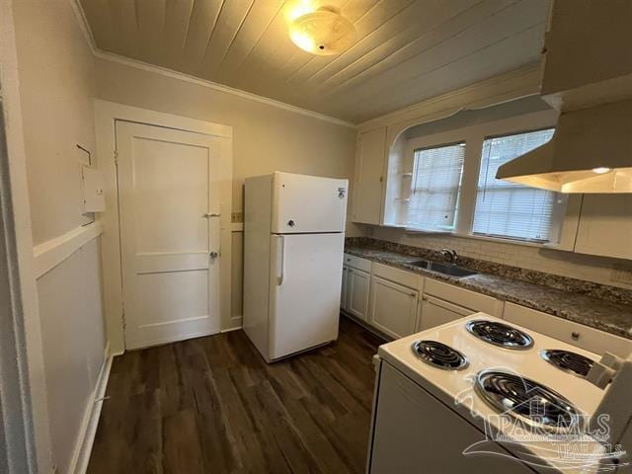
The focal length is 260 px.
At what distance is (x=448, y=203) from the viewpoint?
9.23 feet

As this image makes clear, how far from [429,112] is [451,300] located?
6.13 feet

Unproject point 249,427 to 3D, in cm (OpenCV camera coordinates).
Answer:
(-42, 120, 165)

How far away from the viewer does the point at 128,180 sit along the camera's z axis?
86.6 inches

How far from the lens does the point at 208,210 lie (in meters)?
2.56

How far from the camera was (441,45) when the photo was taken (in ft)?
5.66

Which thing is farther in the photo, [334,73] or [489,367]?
[334,73]

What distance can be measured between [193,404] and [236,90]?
2.72 meters

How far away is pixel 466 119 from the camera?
2629mm

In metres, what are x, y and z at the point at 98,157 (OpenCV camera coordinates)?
(-1.71, -0.62, 2.05)

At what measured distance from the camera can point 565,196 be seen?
1.94m

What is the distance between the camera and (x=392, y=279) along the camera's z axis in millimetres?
2611

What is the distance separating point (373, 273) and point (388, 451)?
76.0 inches

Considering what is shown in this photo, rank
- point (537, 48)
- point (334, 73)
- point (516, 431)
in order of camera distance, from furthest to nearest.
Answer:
point (334, 73) → point (537, 48) → point (516, 431)

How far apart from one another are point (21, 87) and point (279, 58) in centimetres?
158

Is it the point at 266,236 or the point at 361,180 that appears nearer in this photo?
the point at 266,236

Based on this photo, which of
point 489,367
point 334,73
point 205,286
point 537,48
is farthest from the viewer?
point 205,286

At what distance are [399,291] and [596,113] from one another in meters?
2.11

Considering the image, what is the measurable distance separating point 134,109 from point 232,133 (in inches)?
31.5

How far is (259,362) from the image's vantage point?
90.5 inches

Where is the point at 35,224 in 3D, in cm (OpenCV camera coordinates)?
(-99, -4, 92)

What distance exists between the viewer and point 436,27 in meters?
1.55

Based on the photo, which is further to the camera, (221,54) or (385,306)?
(385,306)
